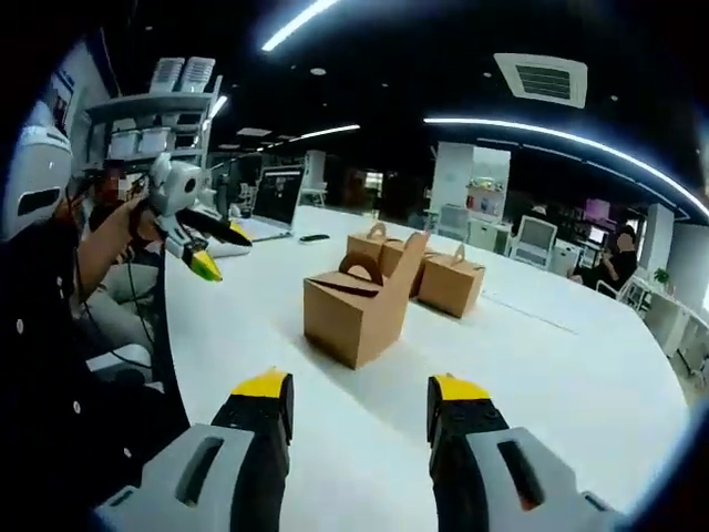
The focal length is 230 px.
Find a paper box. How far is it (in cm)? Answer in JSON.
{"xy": [356, 307], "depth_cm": 22.8}
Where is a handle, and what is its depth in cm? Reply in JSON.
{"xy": [352, 259], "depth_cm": 28.3}
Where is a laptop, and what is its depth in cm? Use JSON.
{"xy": [269, 222], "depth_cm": 88.4}
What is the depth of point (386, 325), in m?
0.269
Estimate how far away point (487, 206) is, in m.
3.458
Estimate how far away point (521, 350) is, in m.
0.295
